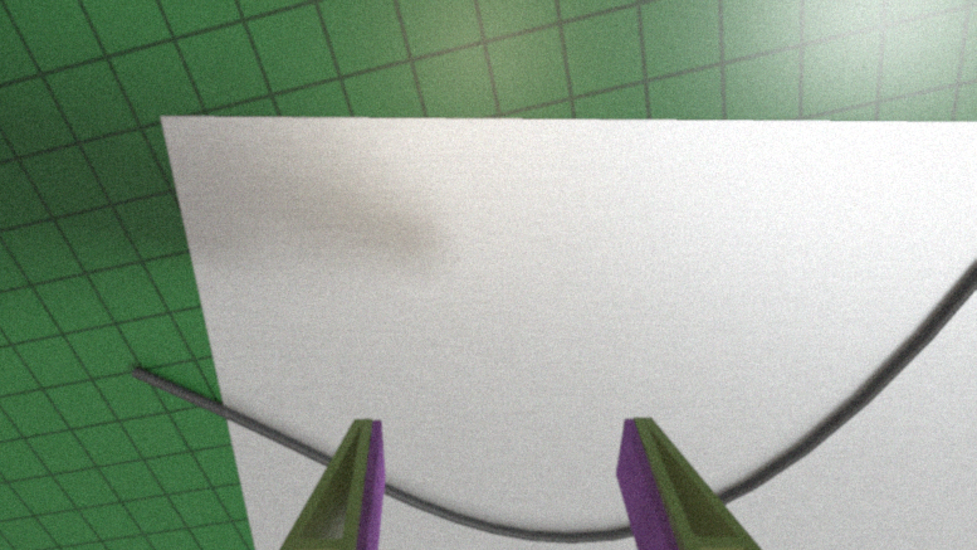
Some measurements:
Relative to the gripper's current aim, how far over and up or down is the surface at (922, 539) (cm)? Answer: right by 15.0, down by 10.0
How far is the surface at (817, 37) beyond where the jaws currently end, along the gripper axis (cm)? Answer: 6.4
How far ahead of the fingertips, in the direction they point, is the surface at (922, 539) (cm)? Answer: 6.4
What's the approach distance from the fingertips to the surface at (201, 69) (cm)? Answer: 6.8
If I want the fingers aimed exactly at the surface at (817, 37), how do I shift them without going forward (cm)? Answer: right by 7.1, up by 6.0
What's the horizontal offset of the surface at (201, 69) from the tool tip in this view (cm)? Answer: left by 6.6
